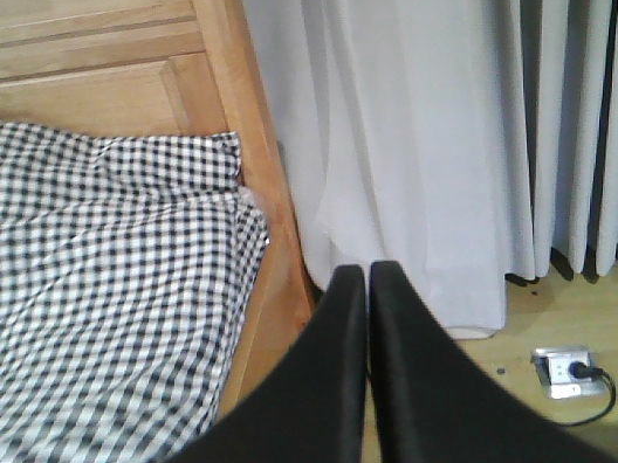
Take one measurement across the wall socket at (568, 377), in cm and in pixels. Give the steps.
Real size ≈ 10.6 cm
Opposite edges: (565, 346), (571, 397)
Size in the image = √((571 − 565)² + (397 − 346)²) = 51 px
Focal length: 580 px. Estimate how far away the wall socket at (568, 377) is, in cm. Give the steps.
Distance = focal length × real size ÷ size in the image = 580 × 10.6 ÷ 51 = 120.5 cm
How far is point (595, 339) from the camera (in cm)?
126.9
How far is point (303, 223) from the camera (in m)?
1.154
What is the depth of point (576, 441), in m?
0.061
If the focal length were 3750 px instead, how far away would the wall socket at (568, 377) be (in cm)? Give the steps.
Distance = focal length × real size ÷ size in the image = 3750 × 10.6 ÷ 51 = 779.4 cm
